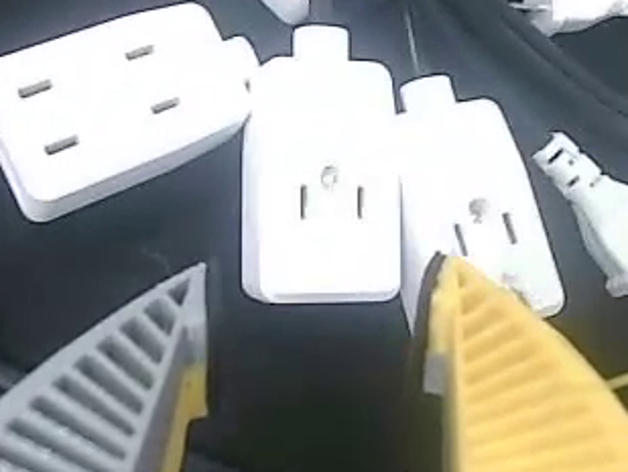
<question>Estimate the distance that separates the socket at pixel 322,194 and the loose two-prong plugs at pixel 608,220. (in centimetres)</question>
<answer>7.1 cm</answer>
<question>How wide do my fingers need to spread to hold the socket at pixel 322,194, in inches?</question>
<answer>1.2 in</answer>
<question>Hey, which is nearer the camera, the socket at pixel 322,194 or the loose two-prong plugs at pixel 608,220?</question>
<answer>the socket</answer>
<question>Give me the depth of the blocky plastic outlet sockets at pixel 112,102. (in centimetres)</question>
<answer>17.6 cm</answer>
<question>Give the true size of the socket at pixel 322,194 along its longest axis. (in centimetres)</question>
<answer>5.6 cm</answer>
